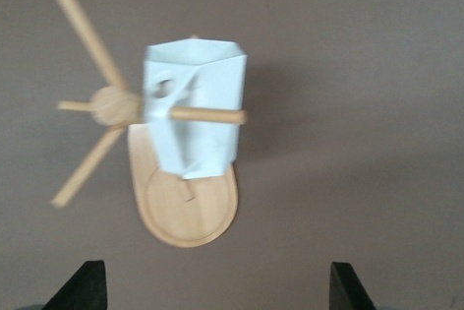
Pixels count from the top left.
the rack at (187, 214) sideways distance from gripper: left: 7 cm
forward distance from the fingertips along the gripper's axis to the cup at (203, 78): 11 cm
wrist-cam TCP alignment to the cup at (203, 78): left: 2 cm / up: 10 cm
jaw tips to the rack at (187, 214) forward along the gripper's axis: 36 cm
